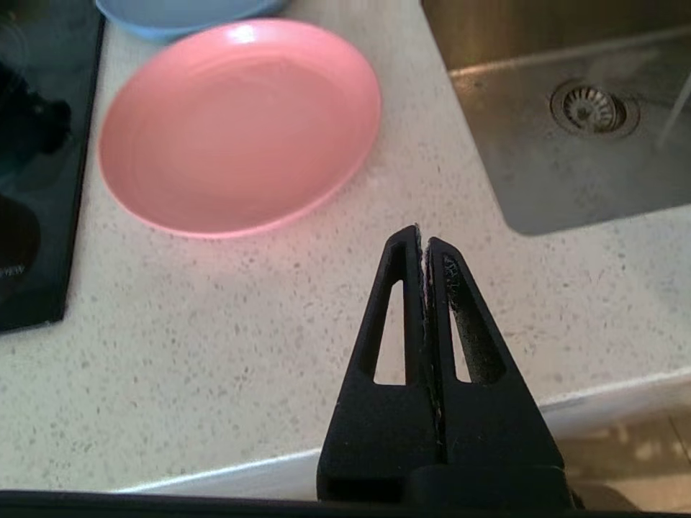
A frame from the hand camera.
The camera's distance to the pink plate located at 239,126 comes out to 37.8 cm.
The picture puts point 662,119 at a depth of 56.5 cm.
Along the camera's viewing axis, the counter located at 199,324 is 29.6 cm out.
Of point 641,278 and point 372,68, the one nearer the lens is point 641,278.
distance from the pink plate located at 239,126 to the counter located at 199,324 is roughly 16.7 cm
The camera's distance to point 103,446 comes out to 26.7 cm.
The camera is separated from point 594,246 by 28.1 cm.
